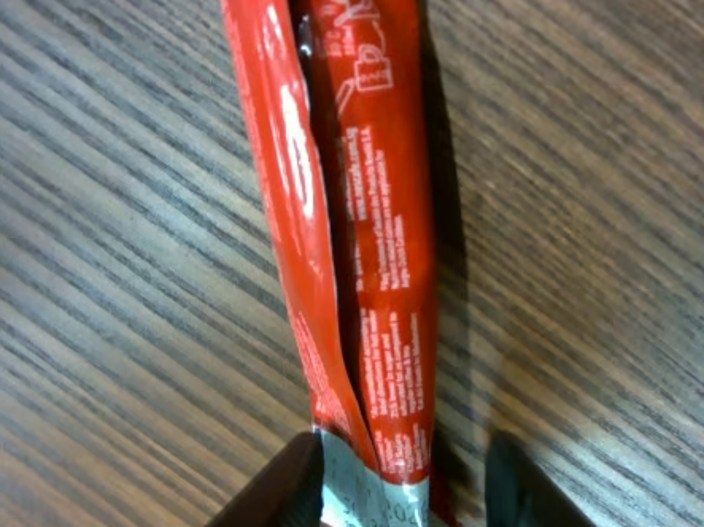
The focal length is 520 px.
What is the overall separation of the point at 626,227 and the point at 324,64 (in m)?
0.05

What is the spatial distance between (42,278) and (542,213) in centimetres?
10.6

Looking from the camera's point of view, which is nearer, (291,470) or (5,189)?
(291,470)

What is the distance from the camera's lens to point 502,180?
75mm

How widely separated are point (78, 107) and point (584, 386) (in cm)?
10.1

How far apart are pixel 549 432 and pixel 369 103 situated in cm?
6.4

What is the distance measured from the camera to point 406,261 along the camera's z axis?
0.07 meters

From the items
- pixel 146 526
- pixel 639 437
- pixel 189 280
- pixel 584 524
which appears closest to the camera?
pixel 584 524

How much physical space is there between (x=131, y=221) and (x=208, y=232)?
17mm

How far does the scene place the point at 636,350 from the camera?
0.251ft

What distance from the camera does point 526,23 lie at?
6.6cm

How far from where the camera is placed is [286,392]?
106 millimetres

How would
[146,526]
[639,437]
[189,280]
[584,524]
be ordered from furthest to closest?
[146,526] → [189,280] → [639,437] → [584,524]

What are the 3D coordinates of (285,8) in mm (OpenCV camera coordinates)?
(-8, -31, 64)

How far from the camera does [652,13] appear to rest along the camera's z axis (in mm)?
61

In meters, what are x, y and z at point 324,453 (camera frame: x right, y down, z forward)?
(-0.004, 0.033, 0.091)

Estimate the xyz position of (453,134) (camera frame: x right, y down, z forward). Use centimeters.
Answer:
(1.5, -1.9, 7.5)

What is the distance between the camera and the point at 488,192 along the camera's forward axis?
7.6 cm

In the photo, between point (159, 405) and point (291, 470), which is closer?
point (291, 470)

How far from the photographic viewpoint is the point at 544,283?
3.07 inches

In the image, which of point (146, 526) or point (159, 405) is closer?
point (159, 405)

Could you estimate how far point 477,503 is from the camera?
0.10 metres
